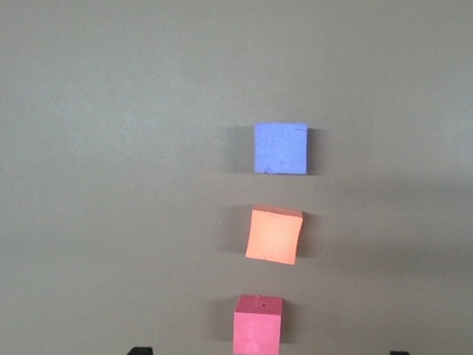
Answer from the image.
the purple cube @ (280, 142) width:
6 centimetres
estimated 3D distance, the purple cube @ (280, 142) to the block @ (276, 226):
10 centimetres
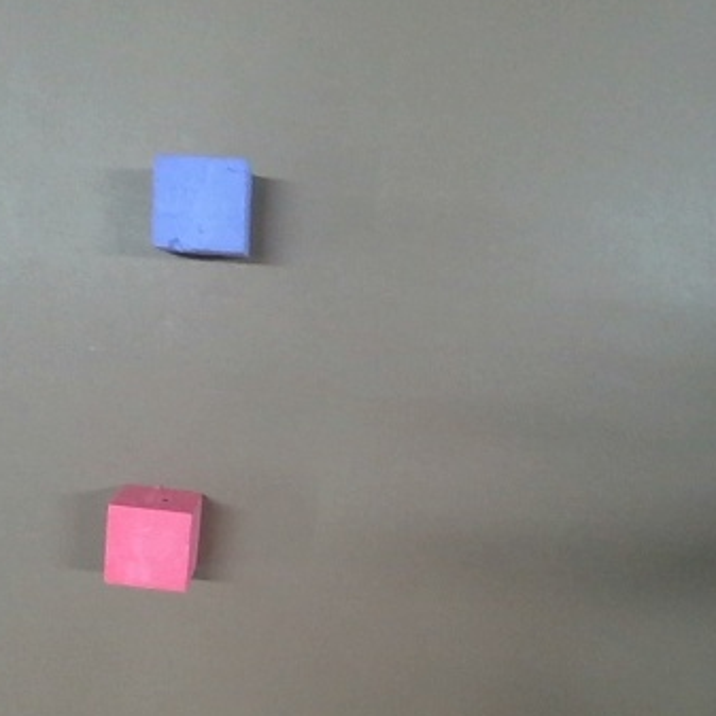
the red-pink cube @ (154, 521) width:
6 centimetres
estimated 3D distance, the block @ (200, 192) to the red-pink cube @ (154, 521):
22 centimetres
